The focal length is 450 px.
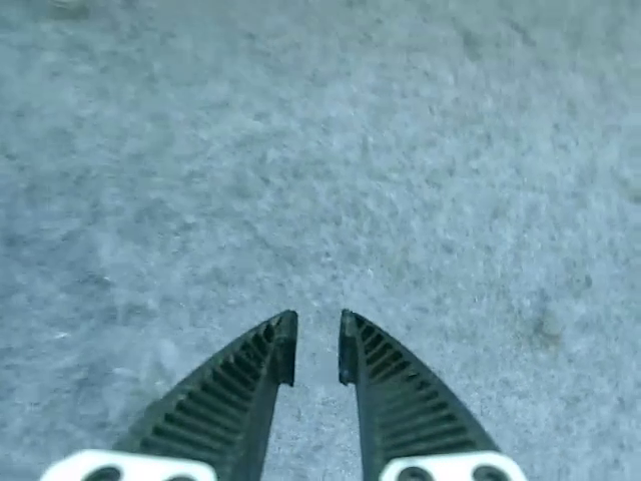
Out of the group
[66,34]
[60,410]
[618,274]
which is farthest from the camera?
[618,274]

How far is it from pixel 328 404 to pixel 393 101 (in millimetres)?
157

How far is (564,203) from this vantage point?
0.25 metres

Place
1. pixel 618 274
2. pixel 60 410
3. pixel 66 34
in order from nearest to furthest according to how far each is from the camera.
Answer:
pixel 60 410
pixel 66 34
pixel 618 274

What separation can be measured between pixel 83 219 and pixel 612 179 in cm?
27.9

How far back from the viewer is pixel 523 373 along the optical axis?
0.23m

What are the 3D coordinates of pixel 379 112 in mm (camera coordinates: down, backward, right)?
(-68, -240, 25)

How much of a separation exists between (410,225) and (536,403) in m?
0.11

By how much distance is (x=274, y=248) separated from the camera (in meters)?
0.22

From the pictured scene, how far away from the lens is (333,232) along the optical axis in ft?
0.73

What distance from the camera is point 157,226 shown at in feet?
0.69

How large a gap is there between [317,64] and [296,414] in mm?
175

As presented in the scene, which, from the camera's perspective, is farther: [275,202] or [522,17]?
[522,17]

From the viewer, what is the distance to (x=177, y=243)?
20.9cm

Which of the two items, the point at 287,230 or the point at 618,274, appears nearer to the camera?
the point at 287,230

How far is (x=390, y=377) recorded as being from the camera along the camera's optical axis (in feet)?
0.33

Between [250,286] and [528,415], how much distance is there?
0.495ft

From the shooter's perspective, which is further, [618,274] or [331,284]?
[618,274]

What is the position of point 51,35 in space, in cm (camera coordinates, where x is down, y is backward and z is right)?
(-9.8, -21.6, -13.4)

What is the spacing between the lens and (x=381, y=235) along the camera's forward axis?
22.8 centimetres

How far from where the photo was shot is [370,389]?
0.10 meters

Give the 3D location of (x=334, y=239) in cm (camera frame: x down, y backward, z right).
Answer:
(0.0, -22.3, 0.1)

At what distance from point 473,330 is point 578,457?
82 mm
